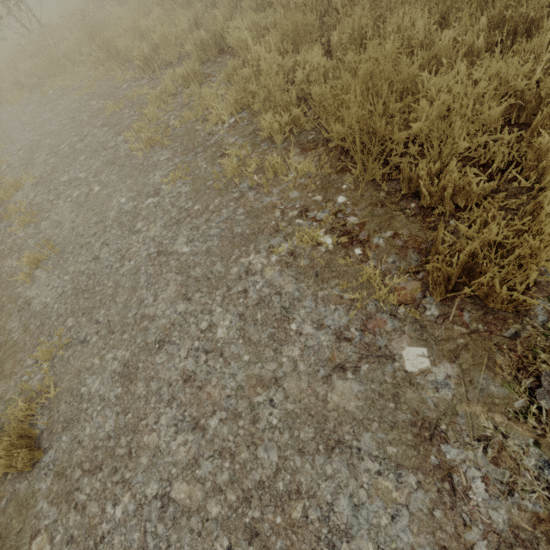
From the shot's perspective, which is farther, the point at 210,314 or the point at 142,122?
the point at 142,122

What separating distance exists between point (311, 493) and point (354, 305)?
3.57ft

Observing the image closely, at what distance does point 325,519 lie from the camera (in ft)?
4.42

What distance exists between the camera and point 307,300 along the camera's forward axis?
2.01 metres

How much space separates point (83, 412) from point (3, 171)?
6076mm

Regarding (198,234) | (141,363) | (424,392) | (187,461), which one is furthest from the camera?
(198,234)

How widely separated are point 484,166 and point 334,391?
6.87ft

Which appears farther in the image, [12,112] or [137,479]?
[12,112]

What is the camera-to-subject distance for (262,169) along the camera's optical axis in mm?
2998

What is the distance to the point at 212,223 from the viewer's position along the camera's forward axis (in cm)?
277

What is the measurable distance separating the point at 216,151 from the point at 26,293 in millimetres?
2728

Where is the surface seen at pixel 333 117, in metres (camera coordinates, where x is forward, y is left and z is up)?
(2.61, -0.56, 1.50)

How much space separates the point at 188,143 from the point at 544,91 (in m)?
3.66

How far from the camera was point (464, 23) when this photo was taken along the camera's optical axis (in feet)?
8.95

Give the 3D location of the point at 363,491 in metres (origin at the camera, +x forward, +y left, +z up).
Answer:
(1.36, -0.44, -1.07)

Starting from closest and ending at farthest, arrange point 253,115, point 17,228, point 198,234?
point 198,234, point 253,115, point 17,228

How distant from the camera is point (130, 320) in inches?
94.7

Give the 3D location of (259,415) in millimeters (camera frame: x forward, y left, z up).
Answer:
(1686, 92, -861)

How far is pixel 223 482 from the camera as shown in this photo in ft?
5.10

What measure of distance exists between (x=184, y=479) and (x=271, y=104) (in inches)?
138

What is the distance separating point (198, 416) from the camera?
1791 mm

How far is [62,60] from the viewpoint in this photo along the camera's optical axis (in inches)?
339
